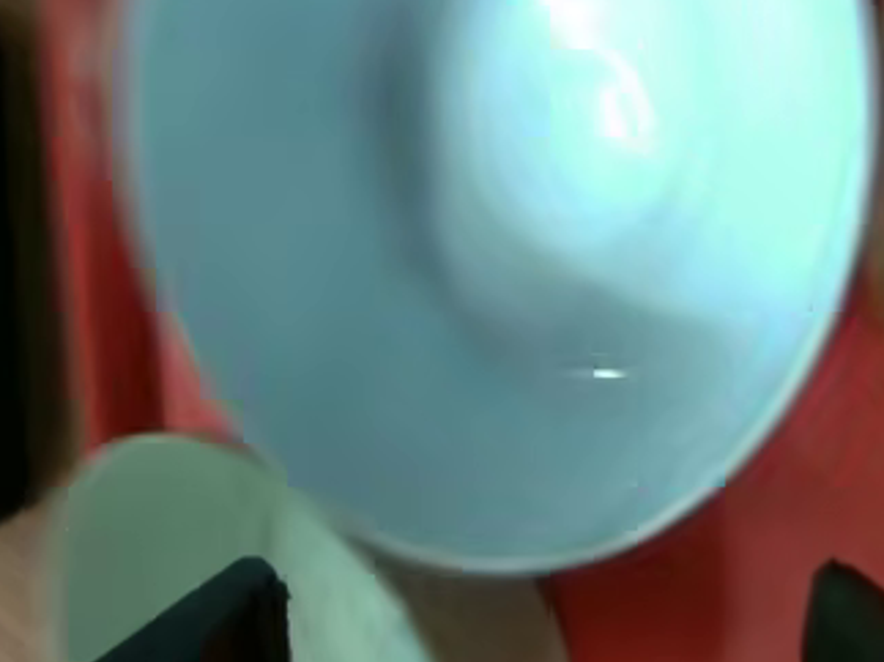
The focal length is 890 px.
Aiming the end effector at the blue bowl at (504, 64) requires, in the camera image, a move up.
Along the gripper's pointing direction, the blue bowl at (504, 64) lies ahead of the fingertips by 8.5 centimetres.
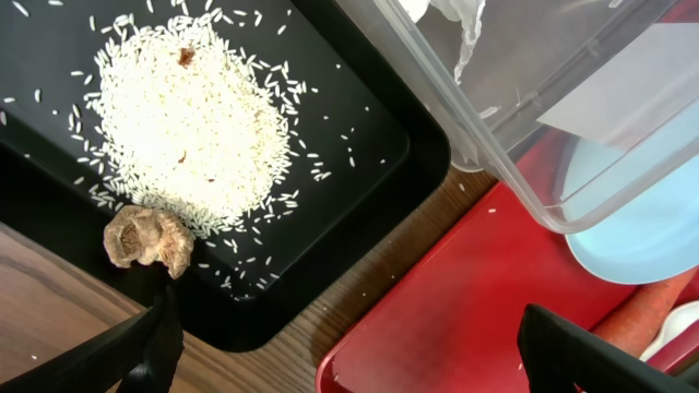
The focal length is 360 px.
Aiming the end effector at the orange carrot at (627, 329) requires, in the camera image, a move down.
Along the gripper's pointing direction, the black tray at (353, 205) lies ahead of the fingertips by 14.1 centimetres.
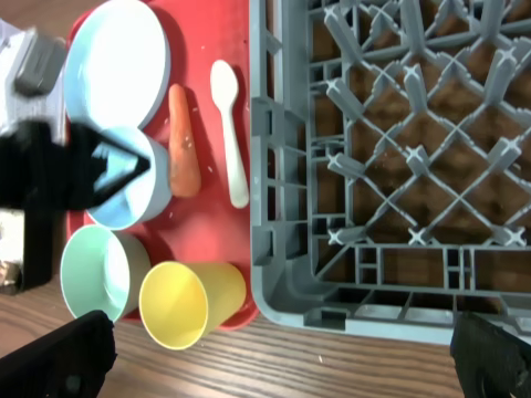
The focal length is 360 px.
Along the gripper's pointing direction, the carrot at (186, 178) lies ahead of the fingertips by 28.2 centimetres.
